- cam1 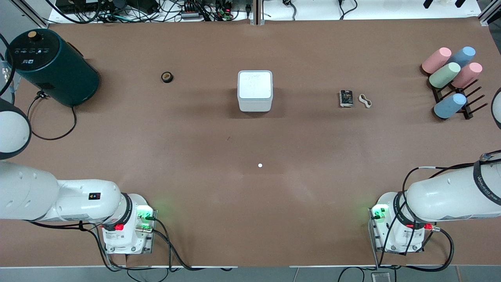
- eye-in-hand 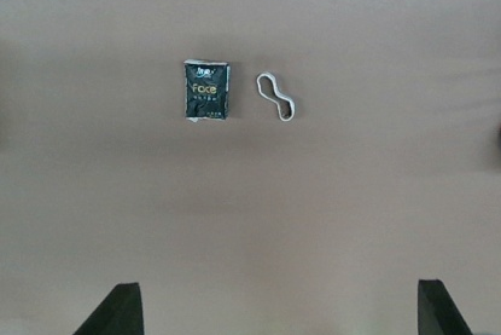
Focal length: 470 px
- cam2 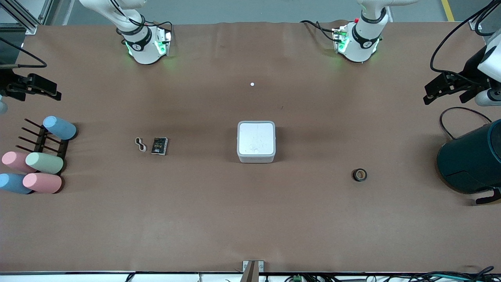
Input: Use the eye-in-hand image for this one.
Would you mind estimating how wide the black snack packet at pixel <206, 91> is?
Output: 5.3 cm
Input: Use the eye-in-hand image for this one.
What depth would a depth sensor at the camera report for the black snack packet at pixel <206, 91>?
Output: 58.8 cm
